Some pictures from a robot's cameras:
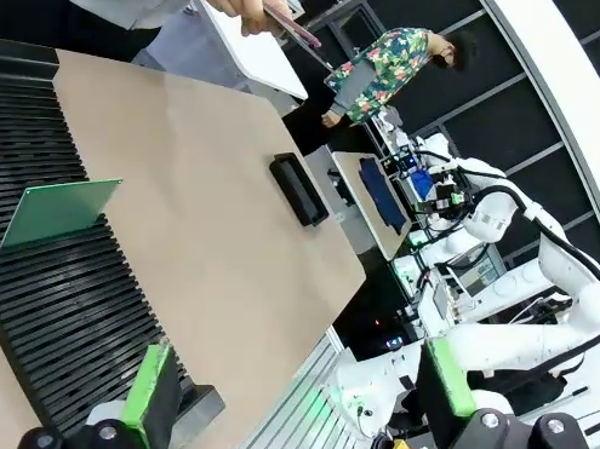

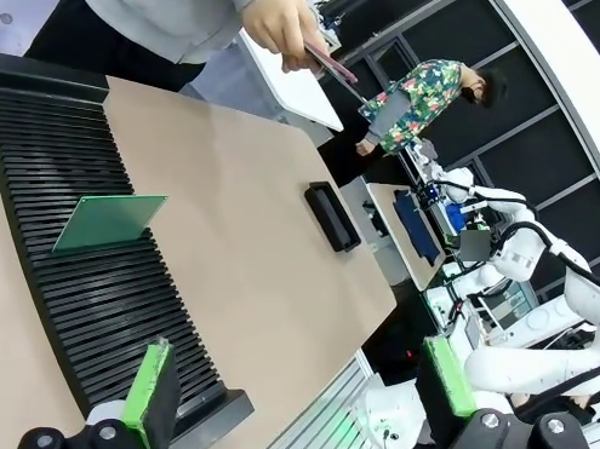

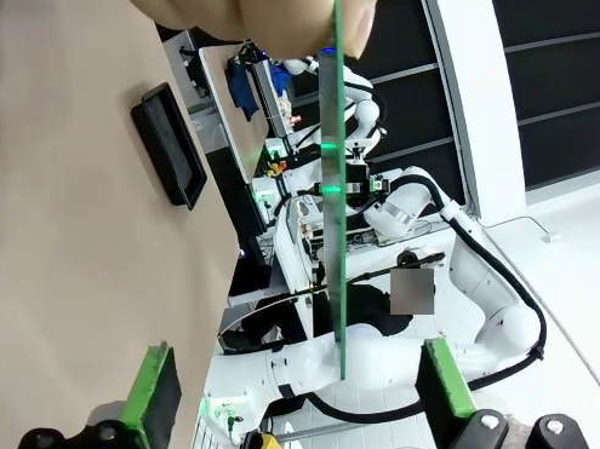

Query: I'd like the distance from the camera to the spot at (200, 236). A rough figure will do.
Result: 742 mm
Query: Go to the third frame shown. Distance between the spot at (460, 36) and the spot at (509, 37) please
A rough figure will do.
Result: 674 mm
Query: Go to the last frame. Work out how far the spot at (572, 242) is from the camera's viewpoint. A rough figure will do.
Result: 3916 mm
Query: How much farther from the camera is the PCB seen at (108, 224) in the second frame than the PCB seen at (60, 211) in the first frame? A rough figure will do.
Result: 60 mm
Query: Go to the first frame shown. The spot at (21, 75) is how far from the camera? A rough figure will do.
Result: 419 mm
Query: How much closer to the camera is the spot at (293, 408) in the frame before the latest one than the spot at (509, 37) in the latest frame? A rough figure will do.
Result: 3519 mm
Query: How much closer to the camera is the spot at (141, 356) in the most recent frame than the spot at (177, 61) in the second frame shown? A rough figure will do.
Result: 381 mm
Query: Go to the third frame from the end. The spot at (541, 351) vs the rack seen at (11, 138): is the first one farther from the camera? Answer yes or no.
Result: yes
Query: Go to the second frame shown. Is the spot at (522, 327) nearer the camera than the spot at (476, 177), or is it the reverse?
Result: the spot at (522, 327)
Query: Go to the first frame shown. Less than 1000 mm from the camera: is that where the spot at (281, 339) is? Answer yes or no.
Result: yes
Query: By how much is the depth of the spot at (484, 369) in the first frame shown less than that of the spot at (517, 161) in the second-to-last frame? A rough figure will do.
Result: 3536 mm
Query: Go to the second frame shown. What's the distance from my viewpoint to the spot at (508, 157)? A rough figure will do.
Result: 4494 mm
